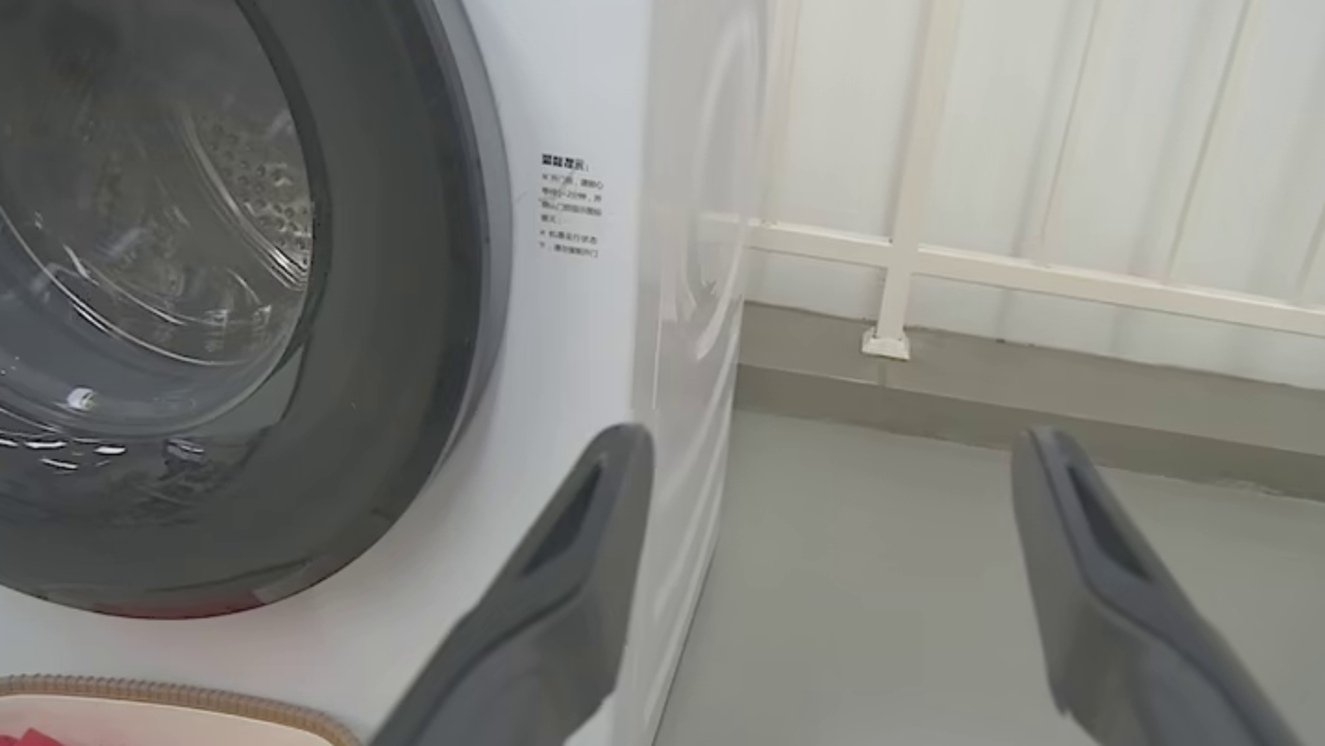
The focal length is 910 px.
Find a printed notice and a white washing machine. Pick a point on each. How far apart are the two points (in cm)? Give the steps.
Printed notice: pixel (569, 187), depth ≈ 42.7 cm
White washing machine: pixel (84, 200), depth ≈ 50.1 cm
Offset across the image ≈ 29.0 cm
Depth offset = 50.1 − 42.7 = 7.4 cm
Distance = √(offset across the image² + depth offset²) = √(29.0² + 7.4²) = 29.9 cm
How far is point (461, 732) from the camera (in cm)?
6.5
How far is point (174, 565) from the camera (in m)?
0.491
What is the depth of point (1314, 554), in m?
1.168
